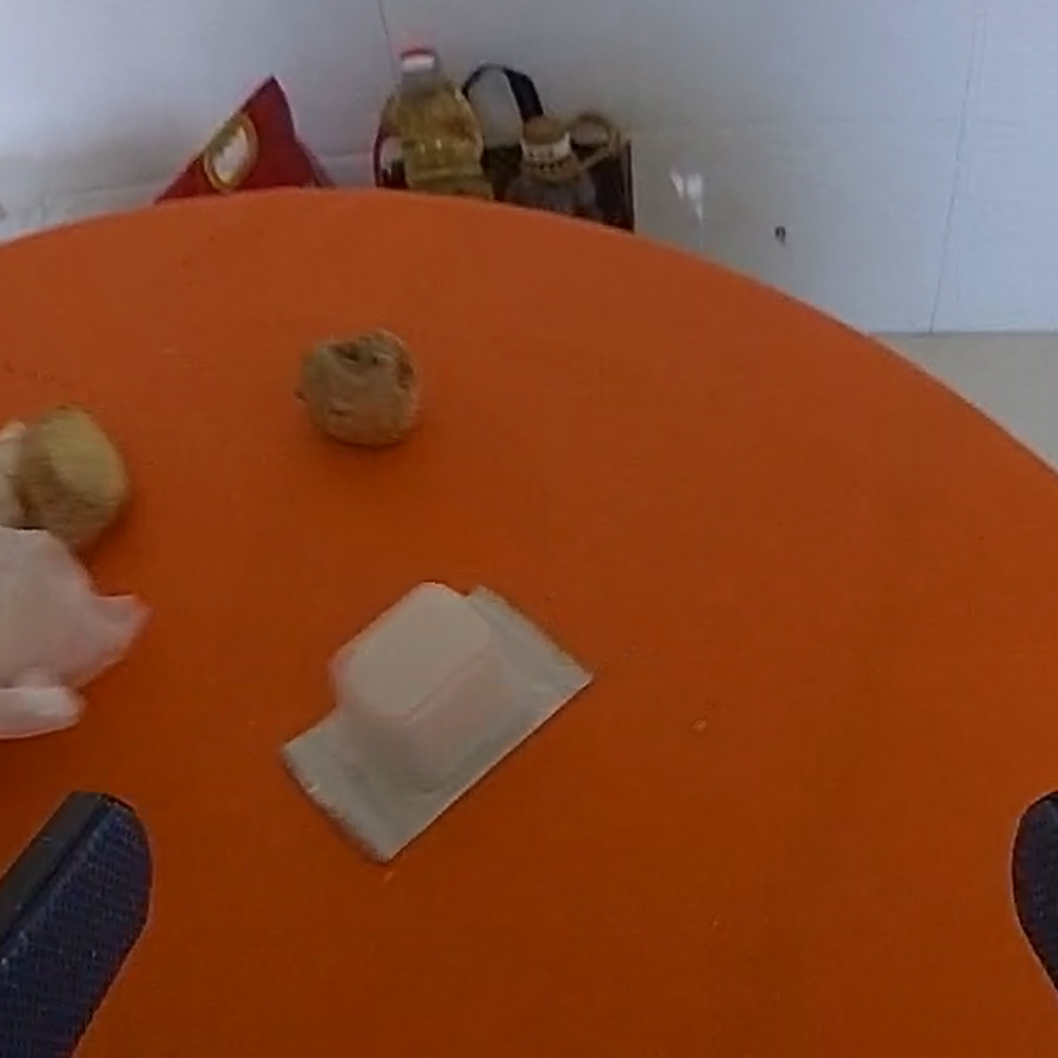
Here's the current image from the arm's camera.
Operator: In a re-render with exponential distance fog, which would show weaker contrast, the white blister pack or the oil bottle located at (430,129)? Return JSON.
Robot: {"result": "the oil bottle"}
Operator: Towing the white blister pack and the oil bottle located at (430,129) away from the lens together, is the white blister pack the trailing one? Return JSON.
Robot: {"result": "yes"}
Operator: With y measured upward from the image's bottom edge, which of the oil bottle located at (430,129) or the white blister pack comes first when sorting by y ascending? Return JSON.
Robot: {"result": "the white blister pack"}
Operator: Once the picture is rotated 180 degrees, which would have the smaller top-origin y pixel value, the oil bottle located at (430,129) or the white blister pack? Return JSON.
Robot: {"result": "the white blister pack"}
